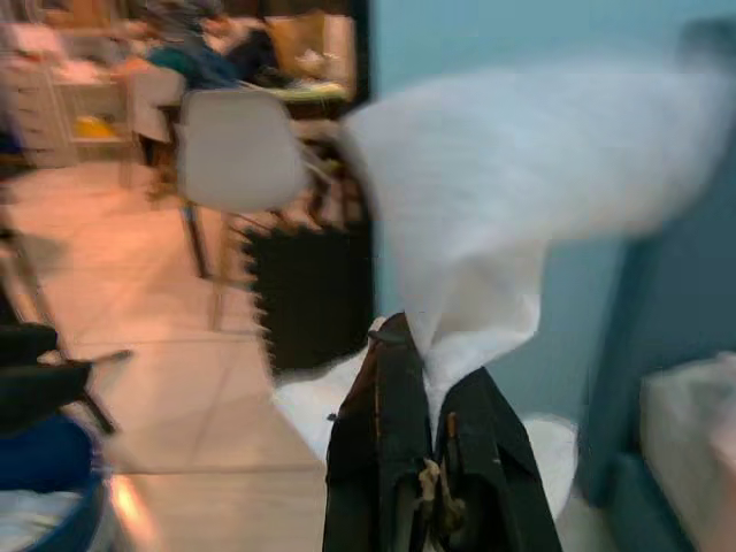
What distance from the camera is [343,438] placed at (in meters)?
0.069

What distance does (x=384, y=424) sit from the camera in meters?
0.067

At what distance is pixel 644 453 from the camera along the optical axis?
2.594 ft

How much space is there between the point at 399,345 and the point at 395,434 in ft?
0.050

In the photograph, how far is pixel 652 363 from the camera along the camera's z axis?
756mm

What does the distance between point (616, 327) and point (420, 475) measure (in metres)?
0.843

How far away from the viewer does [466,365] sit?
7.3 cm

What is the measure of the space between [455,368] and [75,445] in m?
1.079

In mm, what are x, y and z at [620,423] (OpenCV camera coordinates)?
(431, 261, 799)

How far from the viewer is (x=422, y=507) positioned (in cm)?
6.3

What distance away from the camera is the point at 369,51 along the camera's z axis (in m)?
0.613

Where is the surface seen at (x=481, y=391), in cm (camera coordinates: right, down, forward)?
(1.7, 1.8, 7.2)

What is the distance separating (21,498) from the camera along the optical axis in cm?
83.7

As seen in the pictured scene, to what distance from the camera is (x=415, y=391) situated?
2.80 inches

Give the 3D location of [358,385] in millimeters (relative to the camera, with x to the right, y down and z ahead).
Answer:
(-2, 18, 73)

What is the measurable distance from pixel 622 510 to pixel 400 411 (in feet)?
3.224

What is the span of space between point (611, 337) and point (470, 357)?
2.781ft

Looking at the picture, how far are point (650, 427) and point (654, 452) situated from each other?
0.040m
